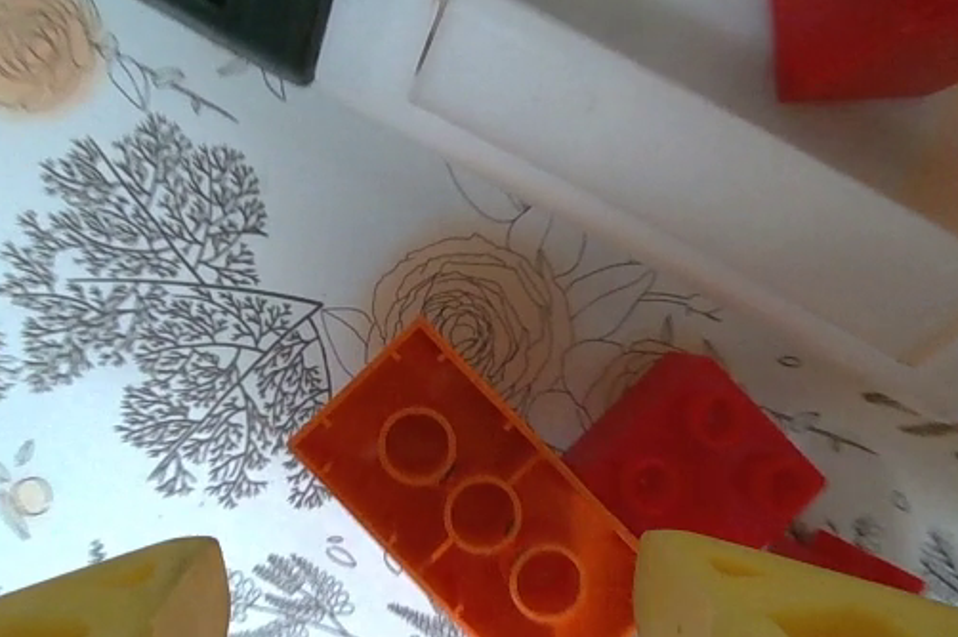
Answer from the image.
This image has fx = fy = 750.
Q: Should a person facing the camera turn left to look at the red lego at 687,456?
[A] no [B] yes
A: B
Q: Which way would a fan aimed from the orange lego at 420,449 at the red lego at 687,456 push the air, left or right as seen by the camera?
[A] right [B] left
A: A
